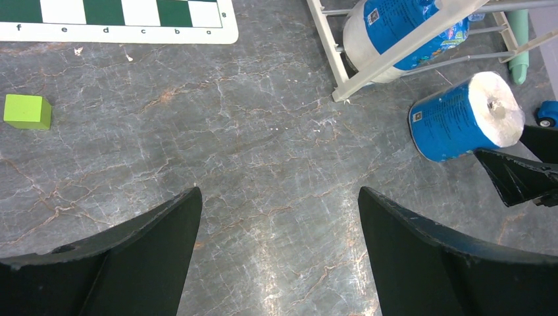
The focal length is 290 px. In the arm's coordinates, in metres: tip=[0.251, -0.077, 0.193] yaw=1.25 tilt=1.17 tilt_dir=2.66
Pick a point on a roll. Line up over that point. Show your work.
Roll: at (466, 118)
Going straight down, the gripper lands at: (223, 216)
Error right in the image ≈ 0.289 m
Error up in the image ≈ 0.125 m
Image right, in the arm's axes = (cos(yaw), sin(yaw)) = (cos(1.25), sin(1.25)) = (0.315, 0.949)
Image up, in the arm's axes = (-sin(yaw), cos(yaw)) = (-0.949, 0.315)
Move = error right × image right + error up × image up = 0.289 × (0.315, 0.949) + 0.125 × (-0.949, 0.315) = (-0.028, 0.314) m
Target = tip + move = (0.251, -0.077) + (-0.028, 0.314) = (0.223, 0.237) m
Distance to move = √((-0.028)² + 0.314²) = 0.315 m
Lined up before moving (within 0.02 m)? 0.315 ≥ 0.02, so no
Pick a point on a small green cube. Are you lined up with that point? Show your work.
Small green cube: at (27, 108)
Going straight down, the gripper lands at: (223, 216)
Error right in the image ≈ -0.181 m
Error up in the image ≈ 0.087 m
Image right, in the arm's axes = (cos(yaw), sin(yaw)) = (cos(1.25), sin(1.25)) = (0.315, 0.949)
Image up, in the arm's axes = (-sin(yaw), cos(yaw)) = (-0.949, 0.315)
Move = error right × image right + error up × image up = -0.181 × (0.315, 0.949) + 0.087 × (-0.949, 0.315) = (-0.140, -0.144) m
Target = tip + move = (0.251, -0.077) + (-0.140, -0.144) = (0.111, -0.221) m
Distance to move = √((-0.140)² + (-0.144)²) = 0.201 m
Lined up (within 0.02 m)? 0.201 ≥ 0.02, so no
